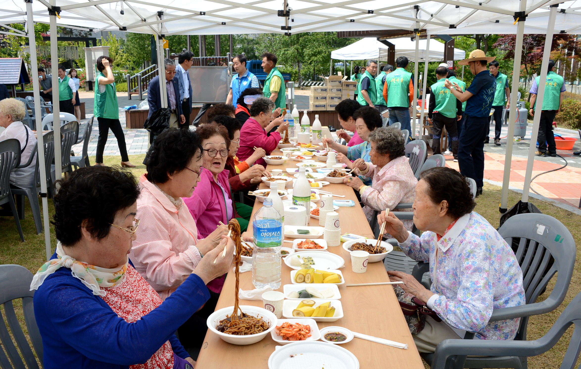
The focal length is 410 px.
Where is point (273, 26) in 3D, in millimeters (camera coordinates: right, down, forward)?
(-276, -2539, 6633)

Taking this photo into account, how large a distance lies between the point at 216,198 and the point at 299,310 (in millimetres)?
1468

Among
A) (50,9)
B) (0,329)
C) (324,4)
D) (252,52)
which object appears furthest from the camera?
(252,52)

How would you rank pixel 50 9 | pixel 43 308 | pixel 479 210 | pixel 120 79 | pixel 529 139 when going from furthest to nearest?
1. pixel 120 79
2. pixel 529 139
3. pixel 479 210
4. pixel 50 9
5. pixel 43 308

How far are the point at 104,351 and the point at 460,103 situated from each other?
407 inches

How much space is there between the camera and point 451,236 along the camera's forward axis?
210 centimetres

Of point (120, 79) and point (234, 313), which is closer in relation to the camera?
point (234, 313)

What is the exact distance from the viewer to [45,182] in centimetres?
412

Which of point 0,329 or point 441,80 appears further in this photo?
point 441,80

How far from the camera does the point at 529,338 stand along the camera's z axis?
124 inches

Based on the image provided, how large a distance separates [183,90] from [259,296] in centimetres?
733

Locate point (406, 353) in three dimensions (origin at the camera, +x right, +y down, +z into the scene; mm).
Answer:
(423, 617, 1506)

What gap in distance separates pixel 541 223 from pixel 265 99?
3937mm

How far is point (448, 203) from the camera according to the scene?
2100mm

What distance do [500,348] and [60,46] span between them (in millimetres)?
39858

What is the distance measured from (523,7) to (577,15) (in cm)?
328

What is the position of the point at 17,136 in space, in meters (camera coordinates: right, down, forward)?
(-3.40, -0.60, 5.15)

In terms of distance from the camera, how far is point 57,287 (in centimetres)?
130

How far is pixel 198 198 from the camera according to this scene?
2.81 meters

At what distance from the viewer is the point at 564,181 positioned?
306 inches

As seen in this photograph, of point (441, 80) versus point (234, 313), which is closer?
point (234, 313)

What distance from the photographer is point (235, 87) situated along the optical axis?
28.4 ft

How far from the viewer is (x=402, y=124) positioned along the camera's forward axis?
959 cm
